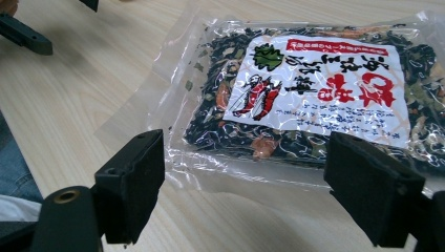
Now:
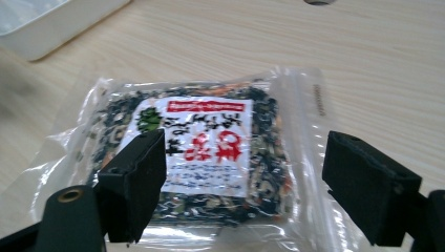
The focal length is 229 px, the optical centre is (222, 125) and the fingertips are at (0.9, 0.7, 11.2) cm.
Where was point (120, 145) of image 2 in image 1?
[235, 78]
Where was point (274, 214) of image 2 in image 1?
out of view
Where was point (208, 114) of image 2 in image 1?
[342, 56]
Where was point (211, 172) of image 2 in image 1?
[357, 116]
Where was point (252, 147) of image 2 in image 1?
[407, 95]
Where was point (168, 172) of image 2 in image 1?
[300, 111]
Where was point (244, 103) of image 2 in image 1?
[385, 48]
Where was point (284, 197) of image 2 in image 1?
out of view
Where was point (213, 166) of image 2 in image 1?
[359, 109]
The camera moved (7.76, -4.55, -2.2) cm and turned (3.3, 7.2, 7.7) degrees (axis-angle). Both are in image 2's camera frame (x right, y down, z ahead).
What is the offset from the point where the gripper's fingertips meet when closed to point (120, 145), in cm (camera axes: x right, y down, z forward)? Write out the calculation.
Match in image 1: (235, 78)
Lens distortion: small
Corrected for the turn = (235, 78) rotated by (-3.3, -7.2, -7.7) degrees = (201, 92)
Parallax in x = 201 - 120 = 81 px
Pixels from centre = 201 - 222 = -21 px
Depth = (focal length * move right - pixels from centre * move ahead) / parallax = (229 * 7.76 - (-21) * (-2.2)) / 81 = (1777.04 - 46.2) / 81 = 1730.84 / 81 = 21.4 cm
Right of the camera = (x - centre x) * depth / focal length = (120 - 222) * 21.4 / 229 = -9.5 cm
Down from the camera = (y - centre y) * depth / focal length = (145 - 125) * 21.4 / 229 = 1.9 cm
From the fingertips = (right, down, depth) - fingertips = (-9.5, 1.9, 21.4) - (0.9, 0.7, 11.2) = (-10.4, 1.2, 10.2) cm
Is that point where the fingertips would close? no
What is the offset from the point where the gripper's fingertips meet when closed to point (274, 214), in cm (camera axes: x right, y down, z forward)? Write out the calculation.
Match in image 1: out of view, so can't triangulate
Estimated depth ≈ 16.5 cm
Right of the camera = (x - centre x) * depth / focal length = (274 - 222) * 16.5 / 229 = 3.7 cm
Down from the camera = (y - centre y) * depth / focal length = (214 - 125) * 16.5 / 229 = 6.4 cm
From the fingertips = (right, down, depth) - fingertips = (3.7, 6.4, 16.5) - (0.9, 0.7, 11.2) = (2.8, 5.7, 5.3) cm
Is that point where the fingertips would close? no
